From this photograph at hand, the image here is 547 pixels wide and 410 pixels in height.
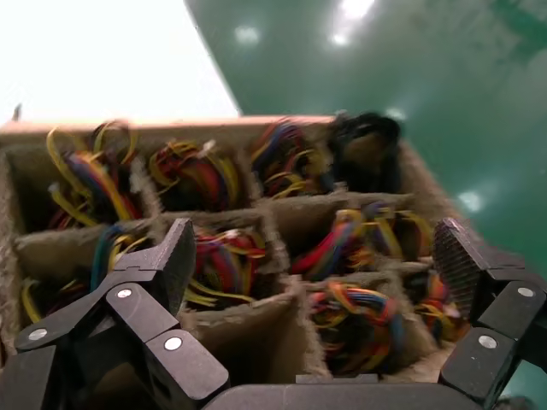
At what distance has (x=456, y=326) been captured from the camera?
30.8 cm

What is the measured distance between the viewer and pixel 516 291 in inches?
3.78

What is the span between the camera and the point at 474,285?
11.0cm

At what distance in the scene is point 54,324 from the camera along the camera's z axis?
0.092m
